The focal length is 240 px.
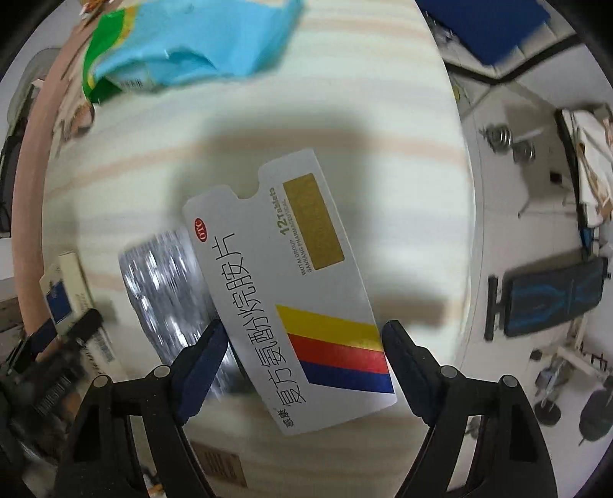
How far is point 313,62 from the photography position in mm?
93

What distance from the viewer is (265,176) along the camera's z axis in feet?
0.321

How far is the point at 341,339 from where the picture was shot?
10.4cm

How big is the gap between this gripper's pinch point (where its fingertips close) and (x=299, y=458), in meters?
0.110

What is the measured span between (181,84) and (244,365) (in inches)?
6.56

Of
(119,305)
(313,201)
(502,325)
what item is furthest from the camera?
(502,325)

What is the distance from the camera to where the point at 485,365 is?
0.819m

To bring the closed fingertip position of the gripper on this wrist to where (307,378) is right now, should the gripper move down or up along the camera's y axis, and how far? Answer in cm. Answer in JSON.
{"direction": "down", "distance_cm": 2.1}

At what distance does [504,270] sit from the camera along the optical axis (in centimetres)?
76.1

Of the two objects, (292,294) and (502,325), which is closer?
(292,294)

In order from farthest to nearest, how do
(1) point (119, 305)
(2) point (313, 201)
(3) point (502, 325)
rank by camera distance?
1. (3) point (502, 325)
2. (1) point (119, 305)
3. (2) point (313, 201)

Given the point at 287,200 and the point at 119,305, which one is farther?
the point at 119,305

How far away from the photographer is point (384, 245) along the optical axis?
104 millimetres

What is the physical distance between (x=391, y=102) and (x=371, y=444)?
207 millimetres

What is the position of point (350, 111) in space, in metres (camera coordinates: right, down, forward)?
(0.022, -0.072, 0.096)

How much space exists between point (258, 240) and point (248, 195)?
0.078 feet

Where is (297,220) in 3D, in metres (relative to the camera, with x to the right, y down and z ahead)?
(-0.003, -0.017, 0.100)

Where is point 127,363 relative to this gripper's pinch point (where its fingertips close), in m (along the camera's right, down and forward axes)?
(-0.139, 0.044, 0.004)

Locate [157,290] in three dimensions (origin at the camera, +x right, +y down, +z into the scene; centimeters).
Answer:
(-8.4, 1.7, 11.6)

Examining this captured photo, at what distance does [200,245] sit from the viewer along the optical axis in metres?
0.103

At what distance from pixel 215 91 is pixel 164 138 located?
40 mm

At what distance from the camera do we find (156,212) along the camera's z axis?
113mm

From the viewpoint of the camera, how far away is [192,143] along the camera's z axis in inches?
4.16

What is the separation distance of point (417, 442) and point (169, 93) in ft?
0.952

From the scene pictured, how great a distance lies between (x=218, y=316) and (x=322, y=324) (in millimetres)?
53

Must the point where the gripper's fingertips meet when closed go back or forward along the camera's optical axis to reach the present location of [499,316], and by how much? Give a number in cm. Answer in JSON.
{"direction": "forward", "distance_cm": 63.7}

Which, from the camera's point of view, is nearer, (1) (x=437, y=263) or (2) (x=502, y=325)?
(1) (x=437, y=263)
